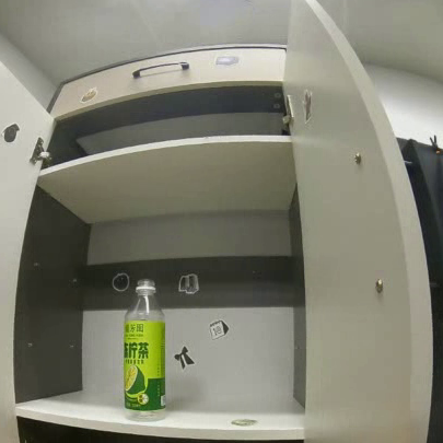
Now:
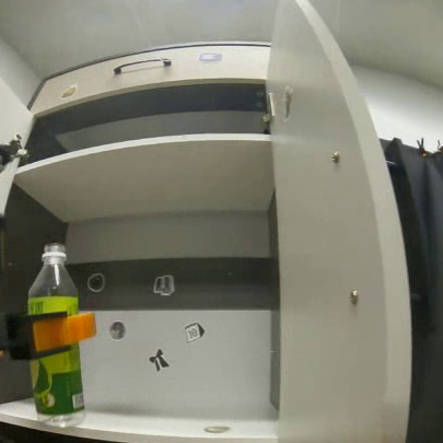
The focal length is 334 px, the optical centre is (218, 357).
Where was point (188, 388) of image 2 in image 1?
[214, 384]
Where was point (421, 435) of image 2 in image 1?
[441, 429]
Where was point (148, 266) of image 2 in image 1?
[172, 265]
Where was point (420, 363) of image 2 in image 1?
[440, 359]
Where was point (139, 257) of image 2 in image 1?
[163, 257]
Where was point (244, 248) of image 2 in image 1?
[267, 247]
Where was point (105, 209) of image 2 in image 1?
[128, 210]
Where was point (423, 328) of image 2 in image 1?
[442, 324]
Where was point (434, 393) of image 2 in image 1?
out of view
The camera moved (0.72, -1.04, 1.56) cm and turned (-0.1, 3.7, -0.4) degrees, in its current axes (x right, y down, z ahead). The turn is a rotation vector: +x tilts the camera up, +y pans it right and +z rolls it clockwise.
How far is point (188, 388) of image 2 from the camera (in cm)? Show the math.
Match in image 1: (214, 384)
Lens distortion: too large to triangulate
Estimated depth ≈ 77.6 cm
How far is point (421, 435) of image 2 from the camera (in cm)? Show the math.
Match in image 1: (441, 429)
Lens distortion: too large to triangulate
Estimated depth ≈ 90.7 cm
